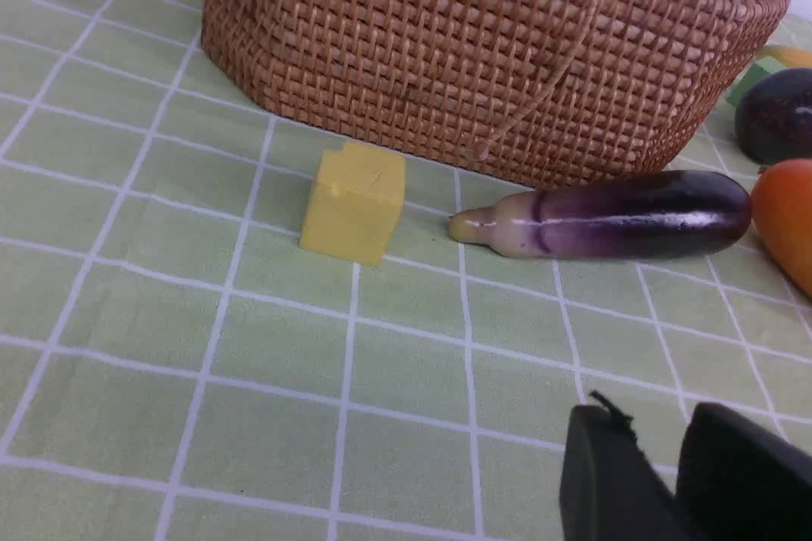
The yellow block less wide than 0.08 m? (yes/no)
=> yes
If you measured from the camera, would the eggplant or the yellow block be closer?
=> the yellow block
